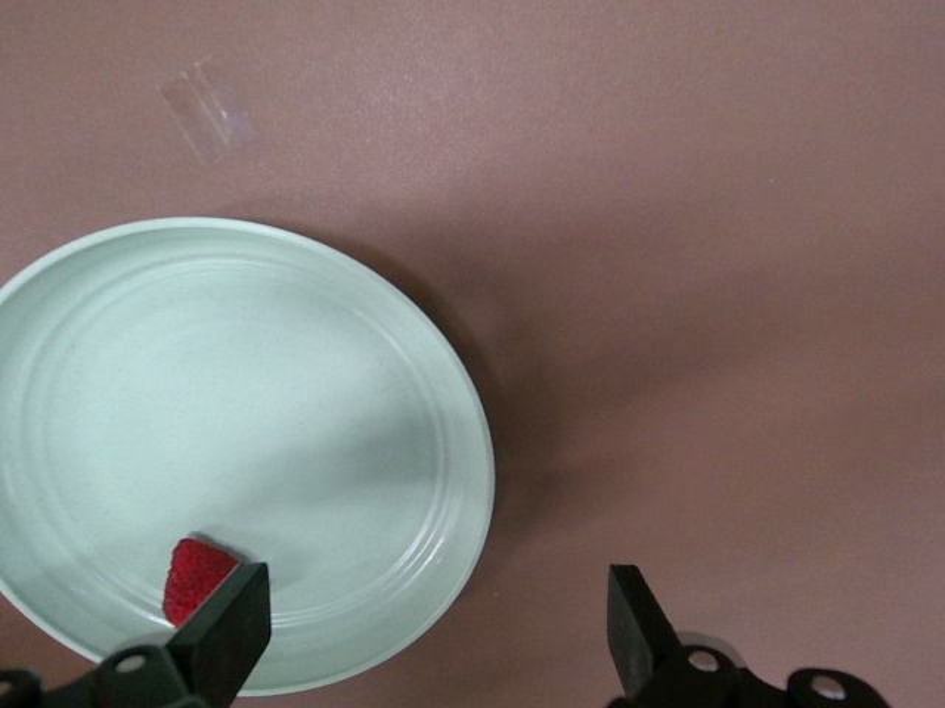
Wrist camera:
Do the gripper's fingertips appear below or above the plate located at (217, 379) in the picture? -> In the picture, the gripper's fingertips are below the plate located at (217, 379).
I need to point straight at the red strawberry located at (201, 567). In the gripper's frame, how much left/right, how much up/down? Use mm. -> It's 100 millimetres left and 26 millimetres down in the gripper's frame.
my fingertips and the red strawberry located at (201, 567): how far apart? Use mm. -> Looks like 121 millimetres.
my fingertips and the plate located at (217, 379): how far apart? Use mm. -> Looks like 121 millimetres.
